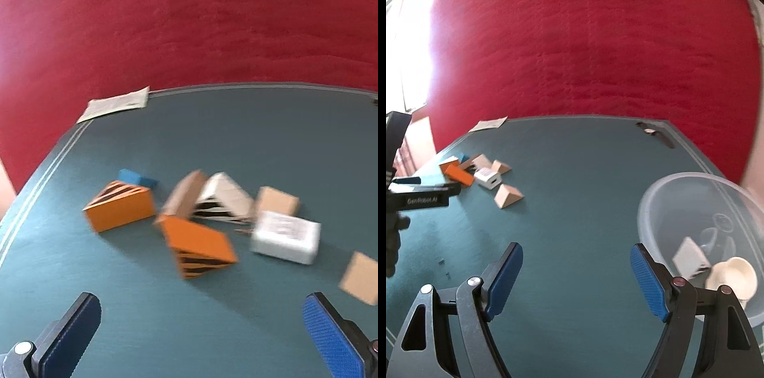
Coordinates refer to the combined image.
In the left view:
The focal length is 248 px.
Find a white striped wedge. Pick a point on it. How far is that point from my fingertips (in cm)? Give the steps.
Where the fingertips would meet: at (203, 287), depth ≈ 13.1 cm
White striped wedge: at (226, 197), depth ≈ 19.3 cm
Forward = object depth - fingertip depth = 19.3 - 13.1 = 6.2 cm
Right of the fingertips ≈ 1.8 cm
Down from the fingertips ≈ -5.4 cm
Straight-line distance = sqrt(forward^2 + right^2 + down^2) = sqrt(6.2^2 + 1.8^2 + (-5.4)^2) = 8.4 cm
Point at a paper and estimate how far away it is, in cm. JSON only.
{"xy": [118, 103], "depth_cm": 44.6}
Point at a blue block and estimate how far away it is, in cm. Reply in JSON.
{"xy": [138, 178], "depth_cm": 22.9}
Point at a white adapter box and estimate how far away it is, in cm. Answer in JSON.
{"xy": [287, 238], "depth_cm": 16.0}
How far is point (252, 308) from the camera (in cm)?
15.0
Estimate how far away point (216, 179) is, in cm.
19.8
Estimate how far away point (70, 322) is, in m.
0.078
